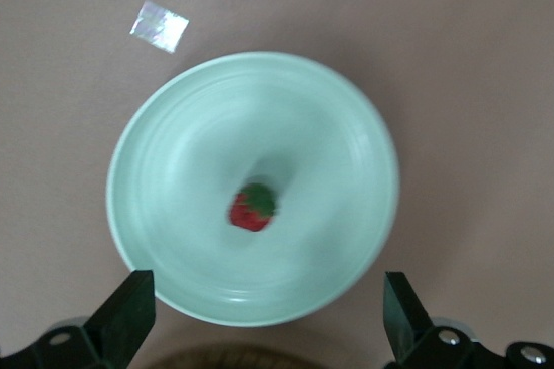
The gripper's remaining advance to be level with the plate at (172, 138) is 10.7 cm.
Aligning the fingers with the plate, as seen in the wrist camera, takes a vertical move of 4.9 cm up.
The side-to-side move that centers the gripper on the berry is 1.7 cm left.
The horizontal offset in the image from the tool tip to the plate is 7.4 cm left.
